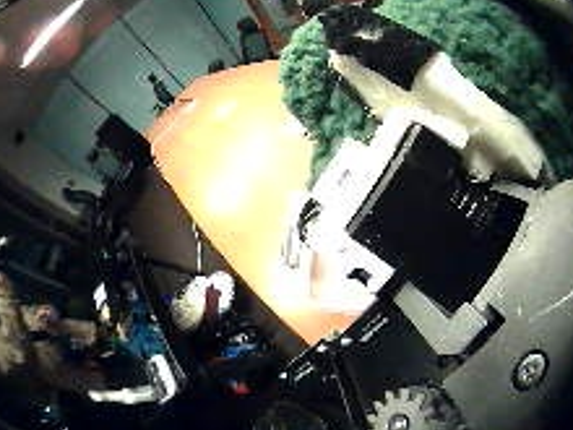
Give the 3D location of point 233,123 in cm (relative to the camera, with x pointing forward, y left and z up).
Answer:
(116.5, 34.2, 58.9)

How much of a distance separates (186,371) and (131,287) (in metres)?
0.422

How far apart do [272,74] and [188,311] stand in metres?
1.811

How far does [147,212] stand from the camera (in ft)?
8.916

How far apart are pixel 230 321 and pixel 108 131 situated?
12.435 feet

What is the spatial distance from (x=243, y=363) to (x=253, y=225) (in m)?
0.593

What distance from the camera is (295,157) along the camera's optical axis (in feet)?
2.661

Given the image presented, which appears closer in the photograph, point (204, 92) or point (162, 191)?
point (204, 92)

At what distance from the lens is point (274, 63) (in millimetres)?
1379

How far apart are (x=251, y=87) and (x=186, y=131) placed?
66.3 centimetres

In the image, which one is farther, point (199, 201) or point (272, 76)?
point (272, 76)

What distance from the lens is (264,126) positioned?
3.308ft

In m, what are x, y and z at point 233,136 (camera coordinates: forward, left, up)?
(1.093, 0.316, 0.465)

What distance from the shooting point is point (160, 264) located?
1058 mm

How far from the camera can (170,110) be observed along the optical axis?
2.074 meters

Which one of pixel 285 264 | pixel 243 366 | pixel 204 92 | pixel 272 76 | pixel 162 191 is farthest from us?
pixel 162 191

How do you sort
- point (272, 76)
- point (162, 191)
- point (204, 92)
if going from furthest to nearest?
point (162, 191) > point (204, 92) > point (272, 76)

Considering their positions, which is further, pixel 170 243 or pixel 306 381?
pixel 170 243

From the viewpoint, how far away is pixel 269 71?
4.385 ft

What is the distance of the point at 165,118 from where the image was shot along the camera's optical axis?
201.3 centimetres

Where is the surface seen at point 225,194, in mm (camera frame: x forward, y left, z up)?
(897, 288, 97)

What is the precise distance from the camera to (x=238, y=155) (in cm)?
98.6

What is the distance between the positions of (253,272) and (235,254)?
11.5cm
